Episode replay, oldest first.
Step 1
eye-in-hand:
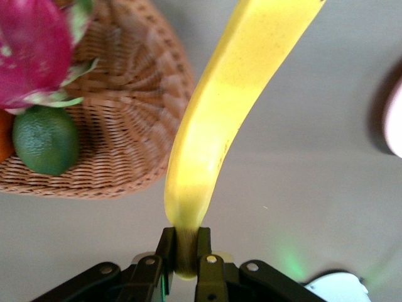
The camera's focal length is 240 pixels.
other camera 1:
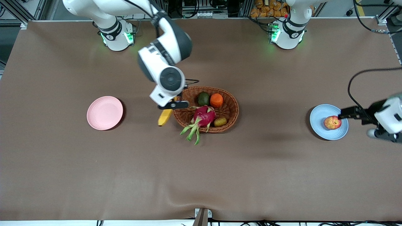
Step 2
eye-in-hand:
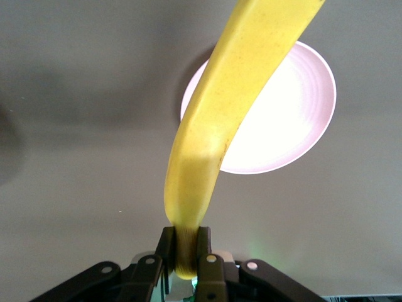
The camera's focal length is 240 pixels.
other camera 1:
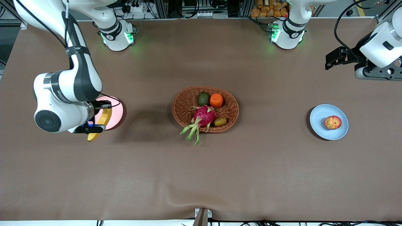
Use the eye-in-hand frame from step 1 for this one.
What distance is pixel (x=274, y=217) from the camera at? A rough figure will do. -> 0.45 metres.
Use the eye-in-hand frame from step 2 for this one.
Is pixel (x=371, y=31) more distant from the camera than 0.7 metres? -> No.
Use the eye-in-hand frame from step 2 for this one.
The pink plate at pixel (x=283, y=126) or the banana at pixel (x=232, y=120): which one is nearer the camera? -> The banana.
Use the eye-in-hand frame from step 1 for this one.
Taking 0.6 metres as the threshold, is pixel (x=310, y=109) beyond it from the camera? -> No.
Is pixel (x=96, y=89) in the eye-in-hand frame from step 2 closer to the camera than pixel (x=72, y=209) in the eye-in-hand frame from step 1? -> Yes.
